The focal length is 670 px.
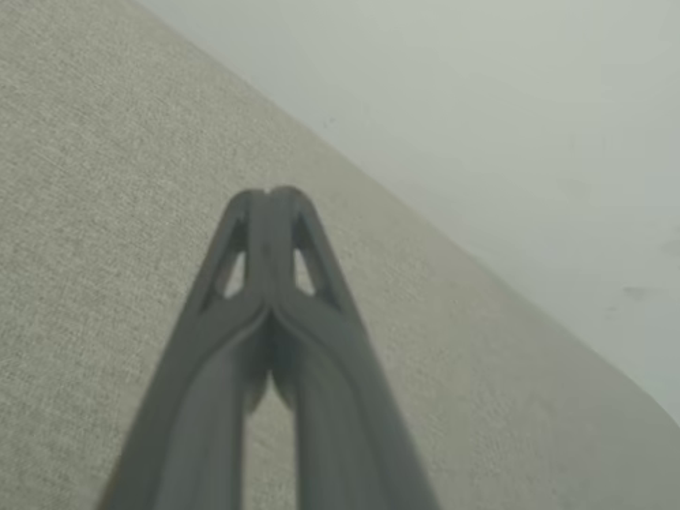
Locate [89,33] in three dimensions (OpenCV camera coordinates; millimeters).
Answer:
(-129, -114, 327)

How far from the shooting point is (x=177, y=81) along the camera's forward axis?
36.1 cm

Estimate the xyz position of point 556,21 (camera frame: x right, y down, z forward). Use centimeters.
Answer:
(21.0, -22.6, 63.7)

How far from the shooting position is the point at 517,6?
0.62 m

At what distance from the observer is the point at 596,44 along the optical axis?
2.154 ft

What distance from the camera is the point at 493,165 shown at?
752 mm

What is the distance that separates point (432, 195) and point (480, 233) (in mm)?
86

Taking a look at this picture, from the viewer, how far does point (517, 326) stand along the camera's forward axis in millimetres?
498

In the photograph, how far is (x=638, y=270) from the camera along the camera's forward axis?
2.867 ft

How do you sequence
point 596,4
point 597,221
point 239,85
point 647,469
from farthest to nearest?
point 597,221, point 596,4, point 647,469, point 239,85

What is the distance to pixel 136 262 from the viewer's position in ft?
0.84

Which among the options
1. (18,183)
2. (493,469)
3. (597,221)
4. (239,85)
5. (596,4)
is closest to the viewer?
(18,183)

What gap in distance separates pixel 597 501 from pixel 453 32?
0.42 meters

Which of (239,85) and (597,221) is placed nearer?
(239,85)

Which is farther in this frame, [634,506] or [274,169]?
[634,506]

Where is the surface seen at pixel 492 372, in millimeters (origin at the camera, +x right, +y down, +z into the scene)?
(91, 69, 424)

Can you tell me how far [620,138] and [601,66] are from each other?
0.10 meters

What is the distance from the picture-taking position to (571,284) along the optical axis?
88.7cm

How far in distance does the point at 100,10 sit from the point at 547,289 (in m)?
0.69

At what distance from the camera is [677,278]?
0.89 metres

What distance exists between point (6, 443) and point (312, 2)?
0.52 meters

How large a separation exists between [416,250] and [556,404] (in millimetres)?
134

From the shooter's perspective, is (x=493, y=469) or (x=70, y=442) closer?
(x=70, y=442)
